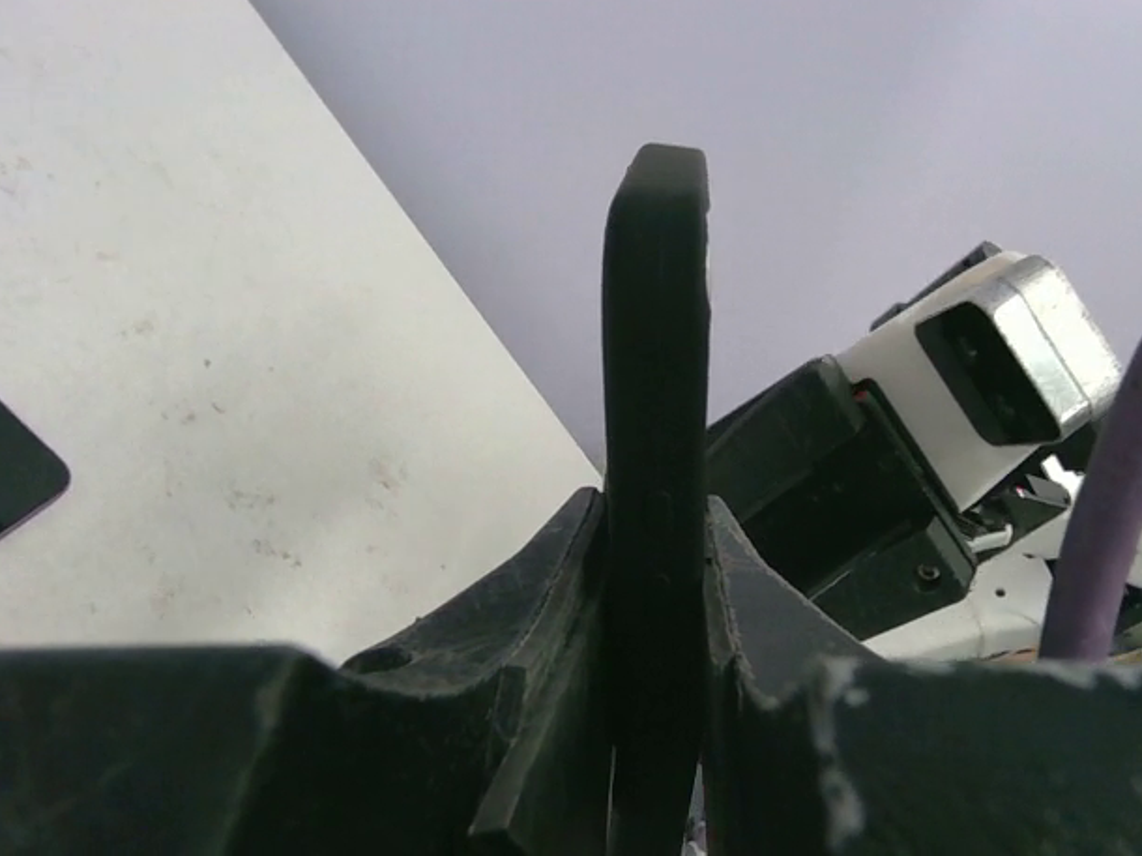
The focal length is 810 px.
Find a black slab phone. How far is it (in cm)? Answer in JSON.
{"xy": [656, 332], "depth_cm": 8.2}
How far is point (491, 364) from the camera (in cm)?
73.0
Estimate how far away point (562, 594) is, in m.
0.095
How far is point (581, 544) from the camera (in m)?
0.113
